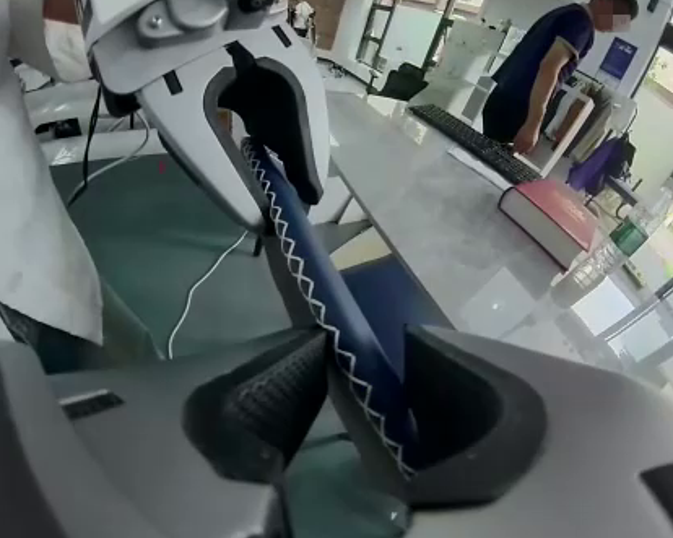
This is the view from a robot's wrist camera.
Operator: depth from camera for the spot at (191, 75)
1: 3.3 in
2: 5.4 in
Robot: 1
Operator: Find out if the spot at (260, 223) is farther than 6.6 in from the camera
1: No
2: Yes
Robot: 1
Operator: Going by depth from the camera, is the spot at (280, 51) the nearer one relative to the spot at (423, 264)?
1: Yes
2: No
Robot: 1
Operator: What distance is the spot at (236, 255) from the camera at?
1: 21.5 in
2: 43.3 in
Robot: 2
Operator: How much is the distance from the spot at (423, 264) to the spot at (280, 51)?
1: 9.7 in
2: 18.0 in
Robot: 1
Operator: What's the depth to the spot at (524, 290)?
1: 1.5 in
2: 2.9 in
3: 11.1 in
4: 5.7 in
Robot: 3
